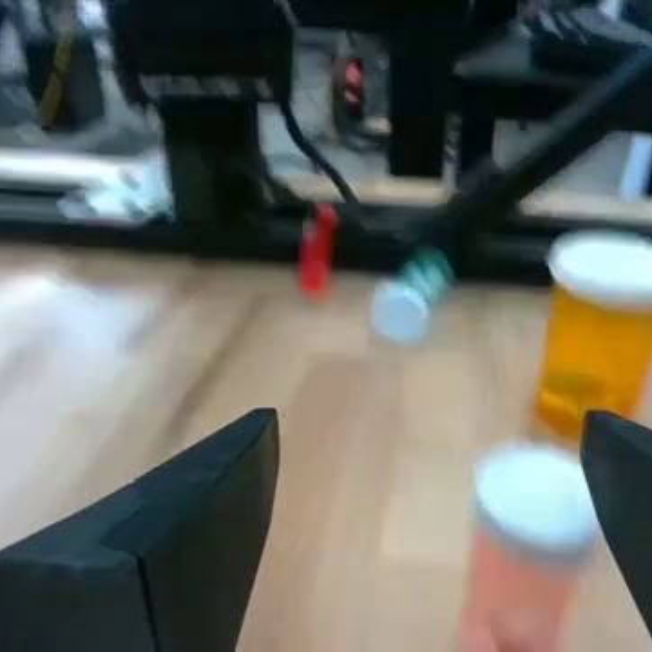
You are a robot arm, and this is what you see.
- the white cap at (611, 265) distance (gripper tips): 12.0 cm
